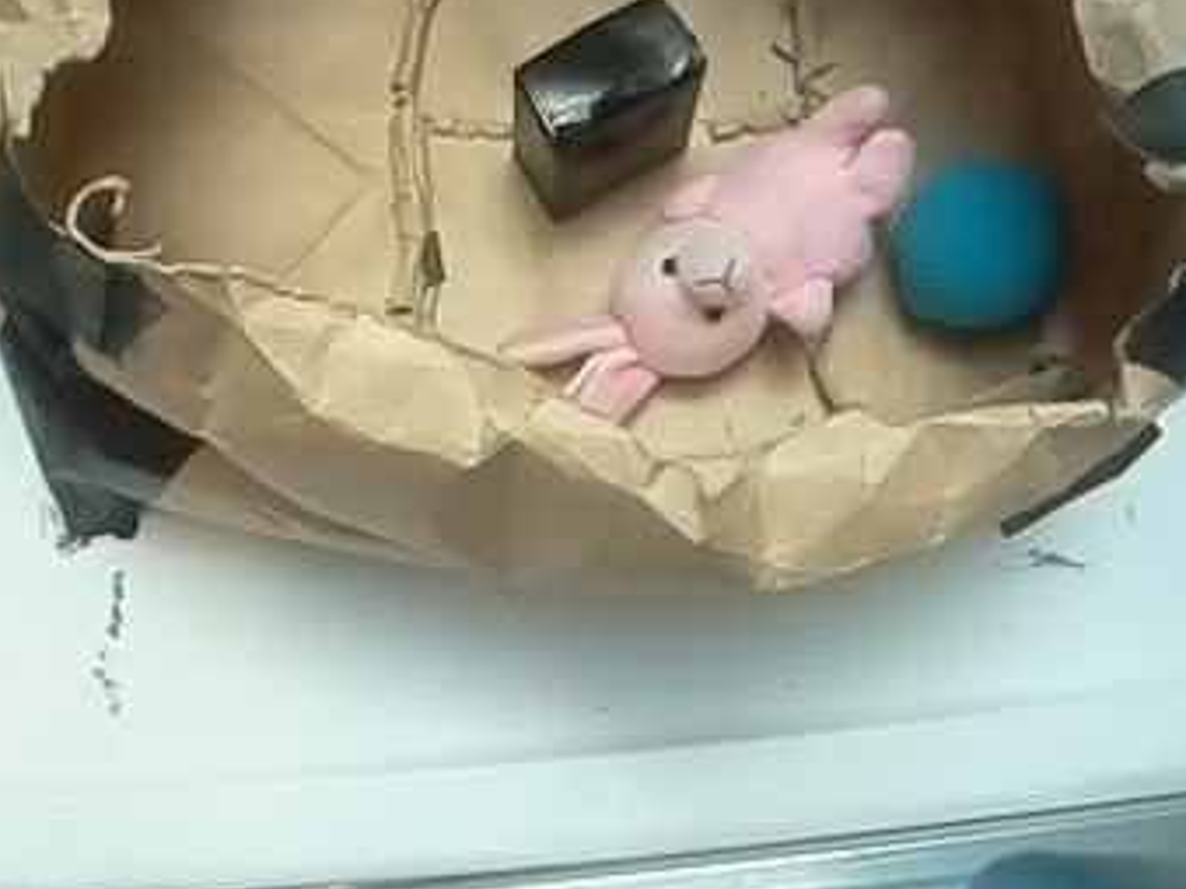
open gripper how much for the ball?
1.5 in

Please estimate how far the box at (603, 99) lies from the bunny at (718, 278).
1.9 in

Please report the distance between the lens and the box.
10.3 in

